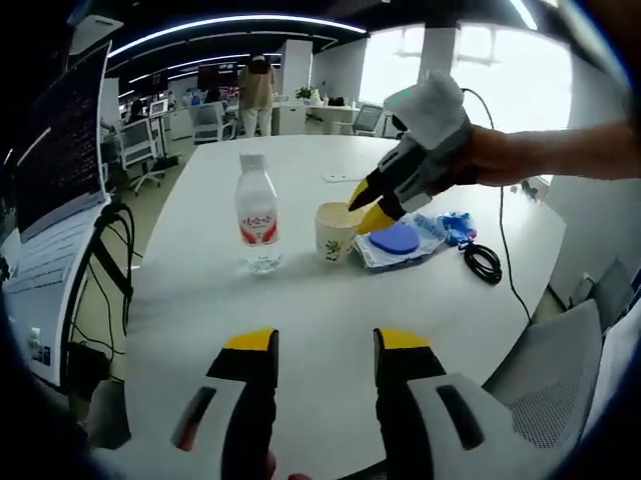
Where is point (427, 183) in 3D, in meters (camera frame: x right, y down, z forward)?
(0.101, -0.055, 0.192)

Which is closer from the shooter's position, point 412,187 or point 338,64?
point 412,187

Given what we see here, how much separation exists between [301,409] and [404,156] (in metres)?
0.303

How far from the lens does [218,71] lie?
205.6 cm

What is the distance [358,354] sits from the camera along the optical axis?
8.68 inches

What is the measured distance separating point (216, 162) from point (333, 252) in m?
0.603

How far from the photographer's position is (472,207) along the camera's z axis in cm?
58.5

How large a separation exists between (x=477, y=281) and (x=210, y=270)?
1.553 feet

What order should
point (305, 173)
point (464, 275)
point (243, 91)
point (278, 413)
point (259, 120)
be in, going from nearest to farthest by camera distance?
point (278, 413) → point (464, 275) → point (305, 173) → point (243, 91) → point (259, 120)

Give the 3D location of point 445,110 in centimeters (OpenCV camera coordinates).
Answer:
(10.2, -11.0, 13.6)

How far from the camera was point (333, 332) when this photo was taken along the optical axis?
24.2 centimetres

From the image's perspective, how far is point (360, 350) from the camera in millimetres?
225

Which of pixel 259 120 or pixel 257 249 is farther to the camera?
pixel 259 120

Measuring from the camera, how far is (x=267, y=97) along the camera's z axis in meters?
2.101

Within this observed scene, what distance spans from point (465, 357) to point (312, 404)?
0.691 ft

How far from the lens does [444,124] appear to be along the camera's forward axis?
146mm

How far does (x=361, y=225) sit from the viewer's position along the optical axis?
0.244m
